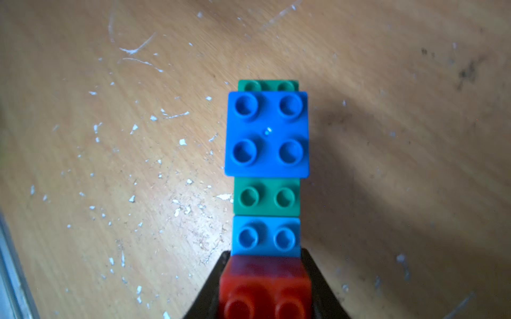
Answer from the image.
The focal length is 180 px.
What distance separates the green brick @ <263, 196> from the camera? -> That's 3.1 inches.
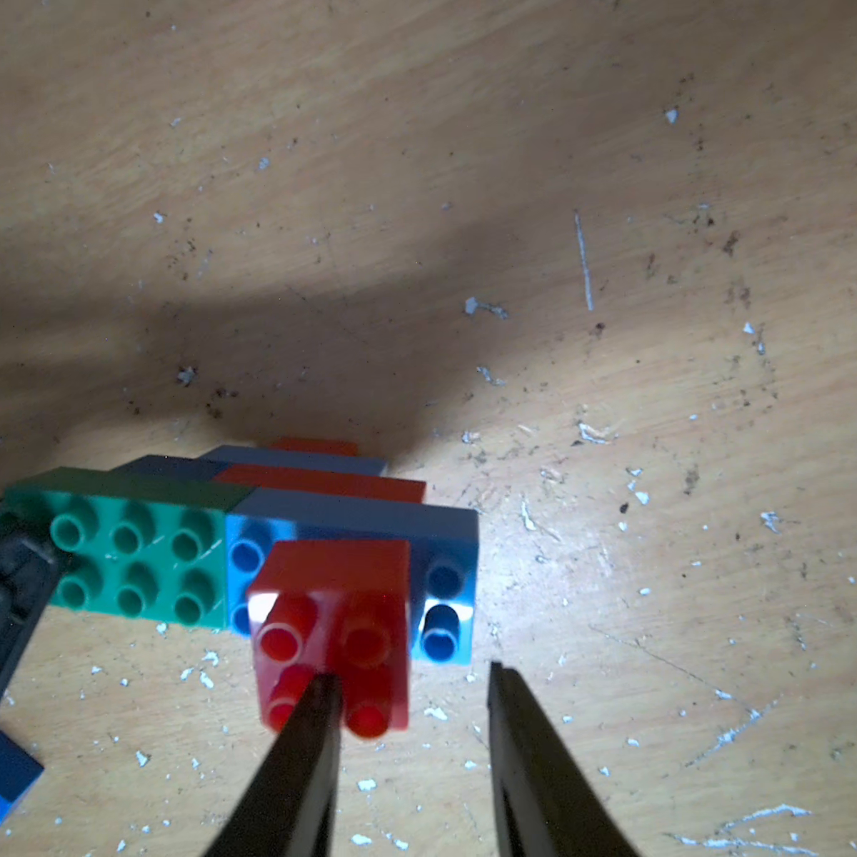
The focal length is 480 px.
What distance separates the green brick from the camera? -> That's 4.6 inches.
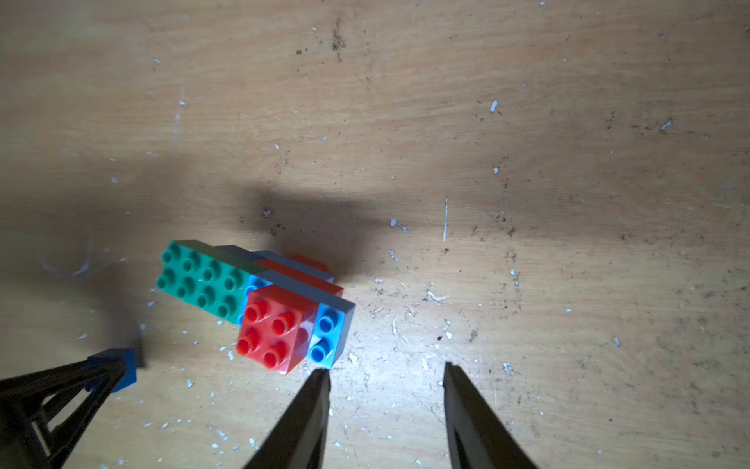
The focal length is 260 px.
What distance separates the green brick @ <204, 276> from the camera? -> That's 6.2 inches.
